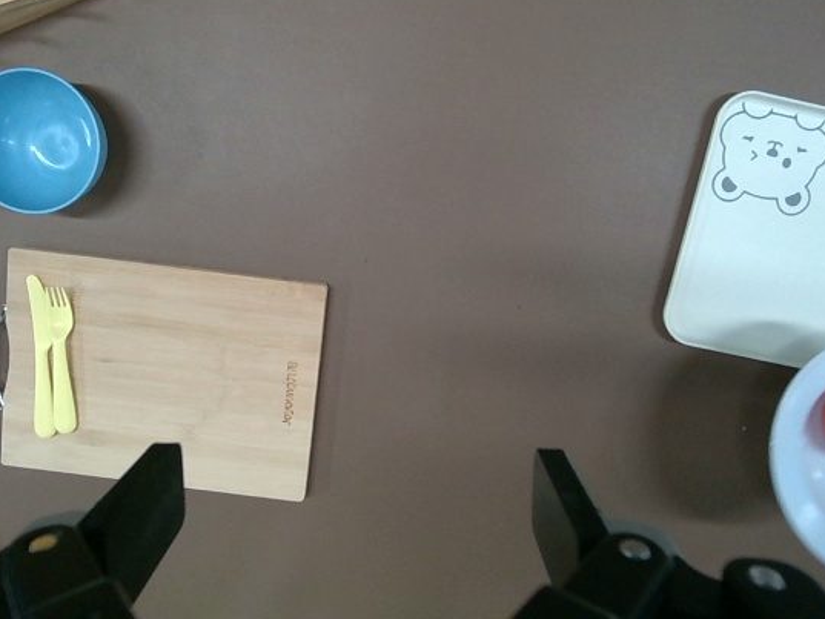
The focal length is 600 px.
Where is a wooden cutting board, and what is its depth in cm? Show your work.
Pixel: (195, 358)
Edges: (10, 358), (315, 393)
Span in the image = sqrt((315 - 10)**2 + (393 - 358)**2) = 307 px
True span ~ 32.4 cm
Depth = focal length * true span / span in the image = 600 * 32.4 / 307 = 63.3 cm
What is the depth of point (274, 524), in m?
0.655
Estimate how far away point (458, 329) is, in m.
0.629
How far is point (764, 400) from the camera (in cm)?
63.8
